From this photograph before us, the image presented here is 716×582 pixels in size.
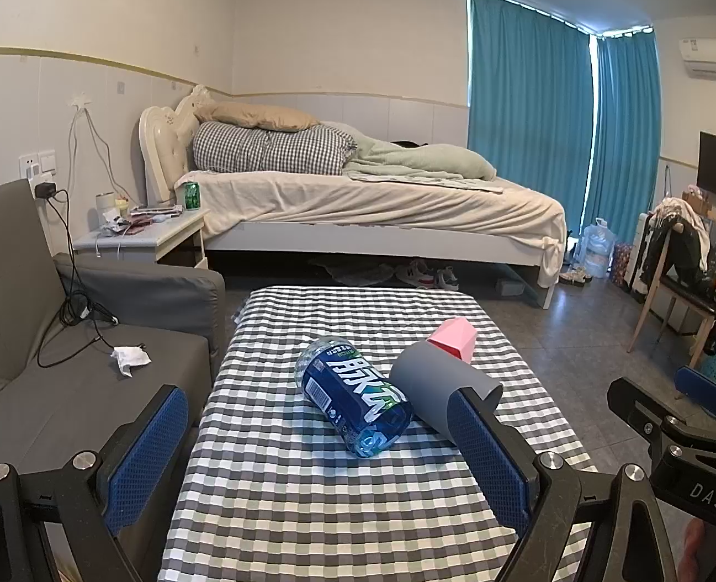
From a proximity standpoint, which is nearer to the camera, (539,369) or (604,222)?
(539,369)

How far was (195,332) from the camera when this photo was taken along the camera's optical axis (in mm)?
790

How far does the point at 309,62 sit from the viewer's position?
2.41 meters

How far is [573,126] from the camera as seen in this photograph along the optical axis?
2.70 metres

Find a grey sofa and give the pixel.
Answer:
(25, 359)

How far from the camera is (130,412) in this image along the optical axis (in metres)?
0.51

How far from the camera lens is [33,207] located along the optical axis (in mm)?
598

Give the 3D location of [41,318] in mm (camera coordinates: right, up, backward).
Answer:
(-831, -72, -605)

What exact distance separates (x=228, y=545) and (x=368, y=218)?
1.42 meters

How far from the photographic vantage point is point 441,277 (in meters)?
1.76

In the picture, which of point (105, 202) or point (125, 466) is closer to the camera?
point (125, 466)

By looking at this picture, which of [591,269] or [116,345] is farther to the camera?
[591,269]

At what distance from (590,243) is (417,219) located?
1850 mm

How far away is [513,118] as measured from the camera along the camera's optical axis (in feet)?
8.83

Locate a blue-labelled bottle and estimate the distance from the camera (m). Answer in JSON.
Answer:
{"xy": [354, 395], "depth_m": 0.270}

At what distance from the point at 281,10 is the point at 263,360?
314.8cm

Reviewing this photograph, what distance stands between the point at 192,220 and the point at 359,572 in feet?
4.19

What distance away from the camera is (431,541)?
0.20m

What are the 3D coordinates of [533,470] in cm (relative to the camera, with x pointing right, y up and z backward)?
(4.6, -4.4, -6.9)
